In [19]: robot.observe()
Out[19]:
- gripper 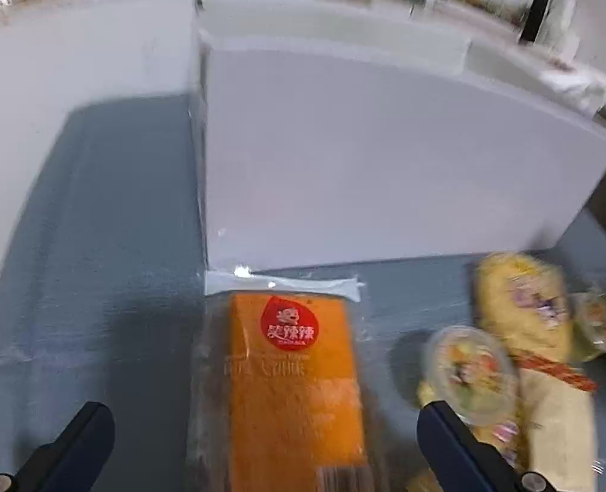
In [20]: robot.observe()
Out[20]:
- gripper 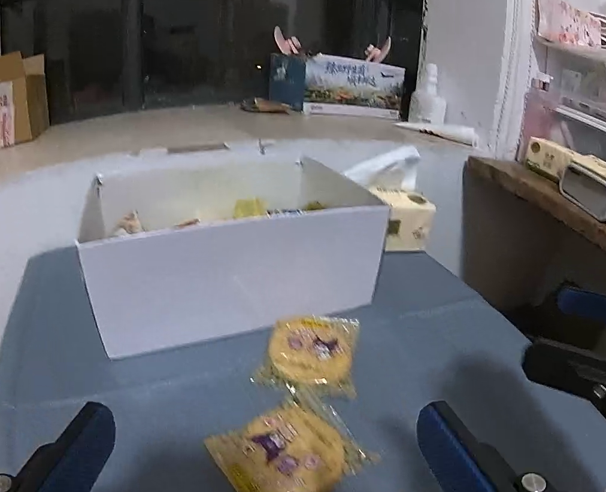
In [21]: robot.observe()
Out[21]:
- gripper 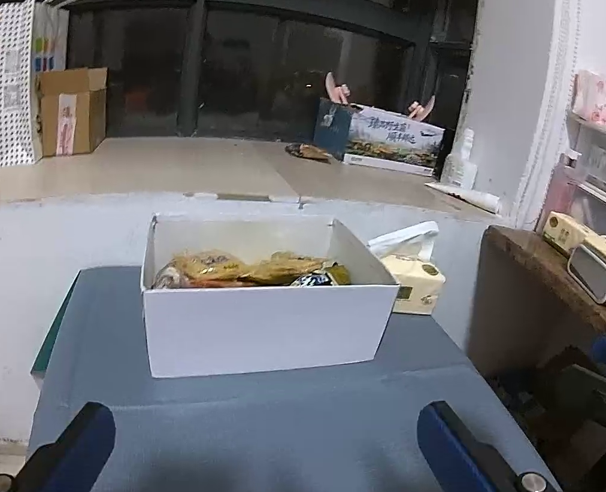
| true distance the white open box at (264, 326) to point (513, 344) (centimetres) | 108.0 |
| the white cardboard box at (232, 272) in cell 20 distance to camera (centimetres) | 30.8 |
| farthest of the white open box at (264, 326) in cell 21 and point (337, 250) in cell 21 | point (337, 250) in cell 21 |
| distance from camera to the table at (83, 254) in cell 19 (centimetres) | 18.3 |
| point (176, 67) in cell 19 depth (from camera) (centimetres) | 34.0 |
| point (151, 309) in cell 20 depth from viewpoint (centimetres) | 28.9 |
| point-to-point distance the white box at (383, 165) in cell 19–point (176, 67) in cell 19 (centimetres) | 28.8 |
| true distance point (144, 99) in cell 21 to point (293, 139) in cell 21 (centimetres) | 47.8 |
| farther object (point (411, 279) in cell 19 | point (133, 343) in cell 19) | point (411, 279) in cell 19 |
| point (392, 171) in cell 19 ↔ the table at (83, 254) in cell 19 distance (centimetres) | 17.0 |
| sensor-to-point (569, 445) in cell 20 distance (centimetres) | 24.2 |
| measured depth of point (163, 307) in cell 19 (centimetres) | 16.9 |
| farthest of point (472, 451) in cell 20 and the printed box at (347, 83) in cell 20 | printed box at (347, 83) in cell 20 |
